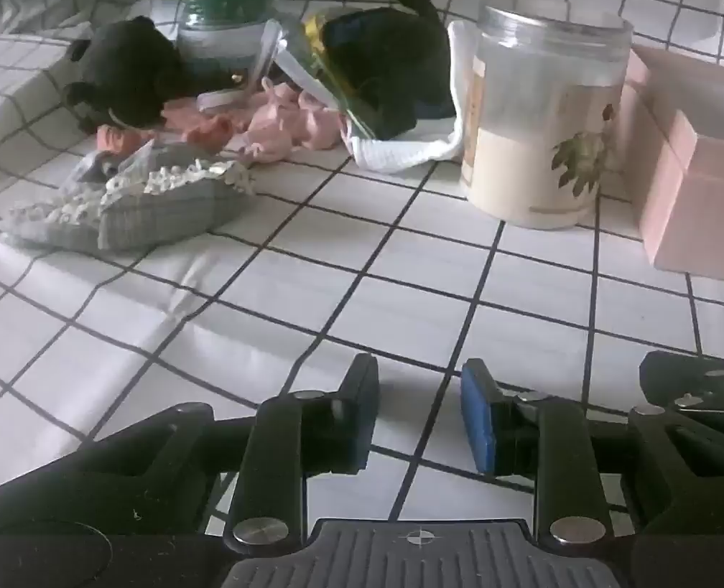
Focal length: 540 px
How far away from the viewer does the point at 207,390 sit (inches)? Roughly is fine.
7 inches

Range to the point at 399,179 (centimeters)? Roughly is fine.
29 centimeters

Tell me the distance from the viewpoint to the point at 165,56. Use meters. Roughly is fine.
0.33 meters

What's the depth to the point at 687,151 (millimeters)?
196 millimeters

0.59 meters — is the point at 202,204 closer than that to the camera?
yep

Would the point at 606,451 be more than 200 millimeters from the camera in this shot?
nope

